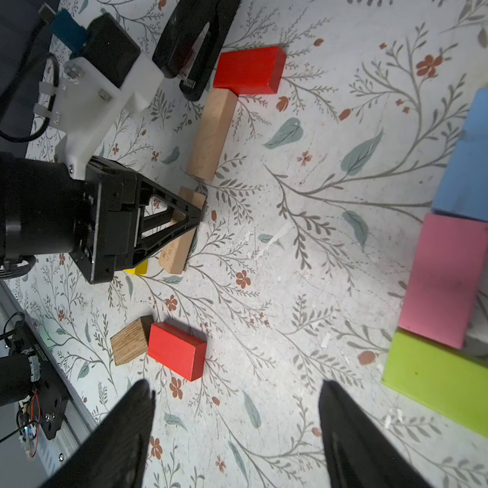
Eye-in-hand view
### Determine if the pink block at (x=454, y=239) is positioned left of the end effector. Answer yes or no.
No

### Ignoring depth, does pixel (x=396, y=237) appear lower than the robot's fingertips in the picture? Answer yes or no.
No

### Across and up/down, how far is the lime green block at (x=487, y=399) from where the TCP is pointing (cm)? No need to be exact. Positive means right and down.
(+12, +3)

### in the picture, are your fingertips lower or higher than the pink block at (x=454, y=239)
Lower

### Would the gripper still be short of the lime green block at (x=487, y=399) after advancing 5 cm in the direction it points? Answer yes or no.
No

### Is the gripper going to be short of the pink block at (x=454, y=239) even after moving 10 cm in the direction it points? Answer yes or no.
No

